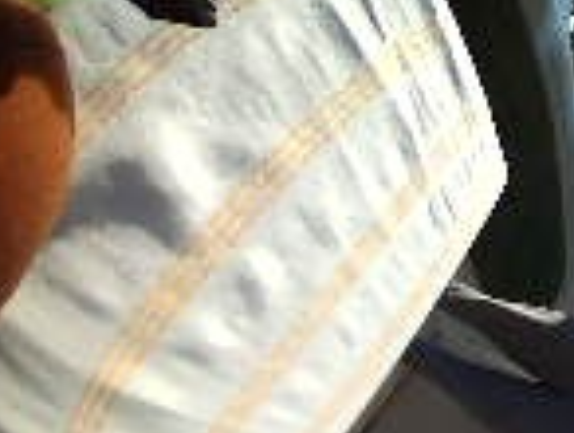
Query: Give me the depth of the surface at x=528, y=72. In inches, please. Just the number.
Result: 57.4
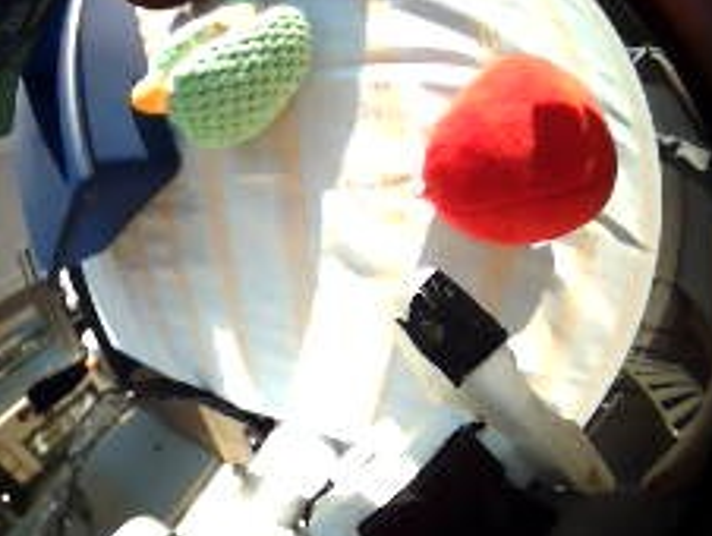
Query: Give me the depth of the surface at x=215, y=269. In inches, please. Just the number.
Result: 7.1
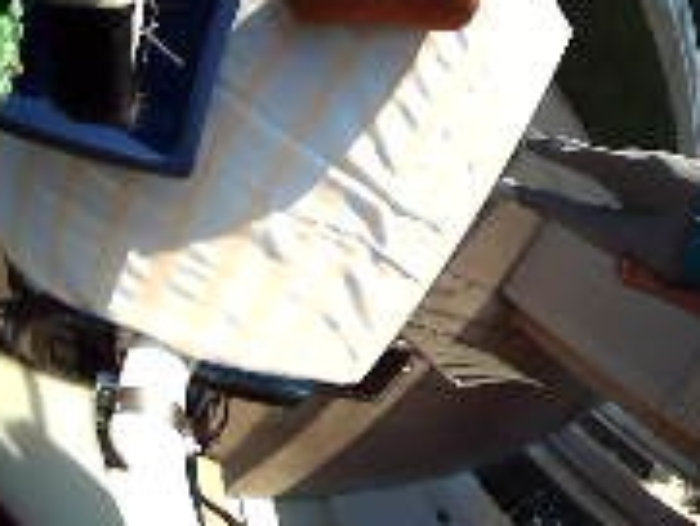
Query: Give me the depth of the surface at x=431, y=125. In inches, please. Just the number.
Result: 12.4
